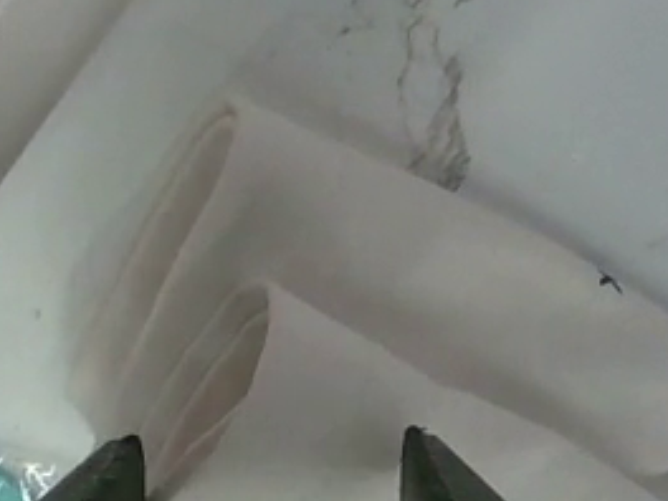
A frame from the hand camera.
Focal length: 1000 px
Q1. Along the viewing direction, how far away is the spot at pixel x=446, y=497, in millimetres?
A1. 114 mm

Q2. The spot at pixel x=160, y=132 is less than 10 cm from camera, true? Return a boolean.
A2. False

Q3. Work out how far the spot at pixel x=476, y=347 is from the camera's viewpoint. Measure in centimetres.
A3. 17.9 cm

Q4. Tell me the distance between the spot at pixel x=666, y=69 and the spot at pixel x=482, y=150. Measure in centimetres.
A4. 3.5 cm

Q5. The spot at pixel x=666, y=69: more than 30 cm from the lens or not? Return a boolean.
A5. False

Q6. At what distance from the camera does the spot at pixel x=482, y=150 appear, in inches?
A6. 7.0 in

